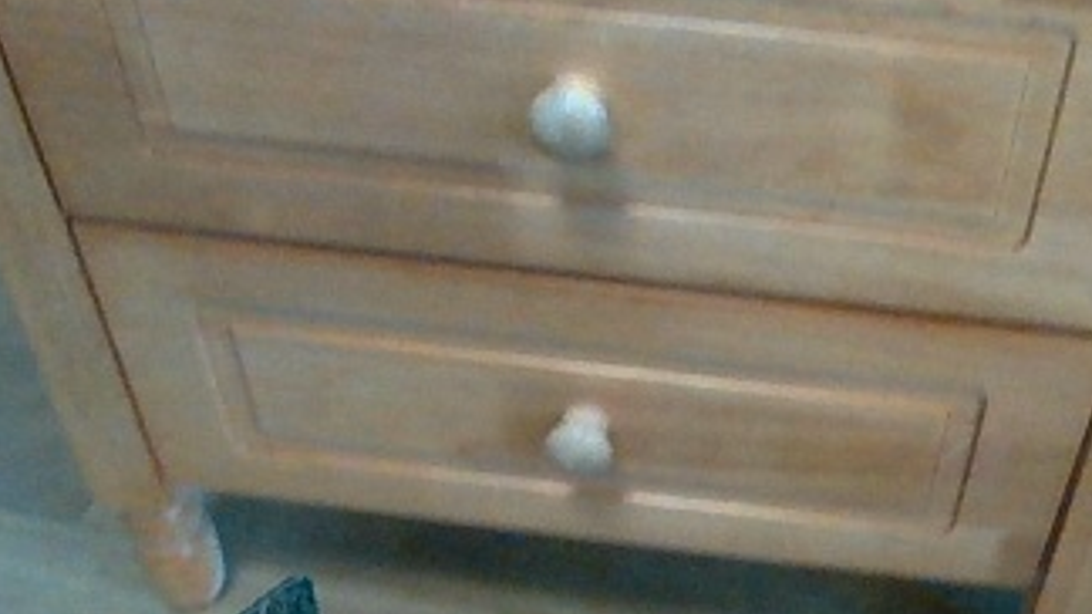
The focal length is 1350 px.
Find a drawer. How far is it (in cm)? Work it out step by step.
Pixel: (331, 379)
Edges: (122, 355), (1066, 465)
Size in pixels = √((1066 − 122)² + (465 − 355)²) = 950 px
Real size ≈ 36.2 cm
Distance from the camera = focal length × real size ÷ size in pixels = 1350 × 36.2 ÷ 950 = 51.4 cm
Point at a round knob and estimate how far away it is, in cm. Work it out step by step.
Pixel: (574, 126)
Edges: (571, 75), (571, 160)
Size in pixels = 160 − 75 = 85 px
Real size ≈ 2.5 cm
Distance from the camera = focal length × real size ÷ size in pixels = 1350 × 2.5 ÷ 85 = 39.7 cm
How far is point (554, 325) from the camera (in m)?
0.48
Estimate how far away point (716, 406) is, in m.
0.50
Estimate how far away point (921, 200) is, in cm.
42.3
